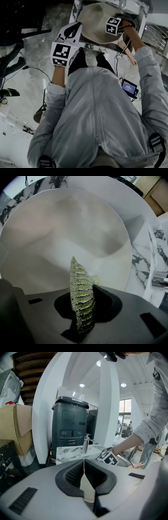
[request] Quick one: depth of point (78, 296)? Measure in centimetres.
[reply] Roughly 6.2 cm.
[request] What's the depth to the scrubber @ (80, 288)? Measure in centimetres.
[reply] Roughly 7.1 cm.
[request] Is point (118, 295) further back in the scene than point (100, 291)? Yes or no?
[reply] No.
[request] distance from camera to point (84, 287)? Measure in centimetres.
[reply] Roughly 7.5 cm.
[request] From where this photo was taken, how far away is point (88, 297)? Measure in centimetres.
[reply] Roughly 6.8 cm.
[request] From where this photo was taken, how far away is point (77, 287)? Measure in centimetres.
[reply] Roughly 6.9 cm.
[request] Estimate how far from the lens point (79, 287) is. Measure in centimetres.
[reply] Roughly 7.1 cm.
